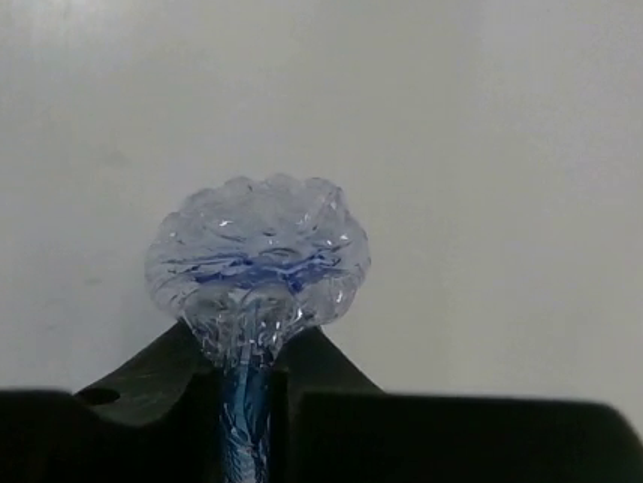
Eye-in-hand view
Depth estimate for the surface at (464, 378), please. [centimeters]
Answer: 29.0 cm.
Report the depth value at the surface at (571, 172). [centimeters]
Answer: 29.2 cm.
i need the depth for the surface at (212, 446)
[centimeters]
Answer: 10.1 cm.
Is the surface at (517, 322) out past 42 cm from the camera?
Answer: No.
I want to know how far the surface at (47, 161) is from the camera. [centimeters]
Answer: 19.9 cm.
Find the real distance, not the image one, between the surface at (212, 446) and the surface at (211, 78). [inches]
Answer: 5.9 in.
